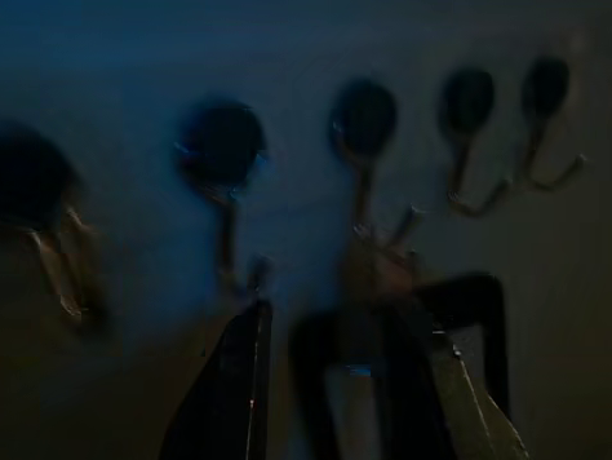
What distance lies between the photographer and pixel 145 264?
0.358 ft

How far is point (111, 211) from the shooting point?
10.3cm

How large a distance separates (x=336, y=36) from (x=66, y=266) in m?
0.081

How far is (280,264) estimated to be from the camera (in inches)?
5.10

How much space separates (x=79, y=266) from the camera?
0.101 m

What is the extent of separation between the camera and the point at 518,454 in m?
0.069

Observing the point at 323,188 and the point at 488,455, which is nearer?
the point at 488,455

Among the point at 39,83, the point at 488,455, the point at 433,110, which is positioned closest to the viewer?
the point at 488,455

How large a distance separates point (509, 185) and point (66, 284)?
0.139 m

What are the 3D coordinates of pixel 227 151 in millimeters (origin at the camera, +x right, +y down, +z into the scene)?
(-17, -17, 115)

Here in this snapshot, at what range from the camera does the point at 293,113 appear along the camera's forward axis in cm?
12.5

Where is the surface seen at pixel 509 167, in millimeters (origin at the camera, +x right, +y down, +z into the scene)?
(67, -20, 176)

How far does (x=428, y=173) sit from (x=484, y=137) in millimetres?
27

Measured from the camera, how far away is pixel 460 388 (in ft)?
0.254

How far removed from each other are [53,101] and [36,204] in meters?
0.019

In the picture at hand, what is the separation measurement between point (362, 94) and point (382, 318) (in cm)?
6.2

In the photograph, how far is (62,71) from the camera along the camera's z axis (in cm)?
9.5

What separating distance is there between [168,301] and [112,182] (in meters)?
0.028

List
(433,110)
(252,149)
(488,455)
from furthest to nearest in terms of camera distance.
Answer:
(433,110) > (252,149) > (488,455)

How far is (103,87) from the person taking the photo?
9.9cm

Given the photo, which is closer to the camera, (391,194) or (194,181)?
(194,181)

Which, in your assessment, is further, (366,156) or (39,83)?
(366,156)

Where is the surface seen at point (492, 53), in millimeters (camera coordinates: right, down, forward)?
(57, -53, 163)
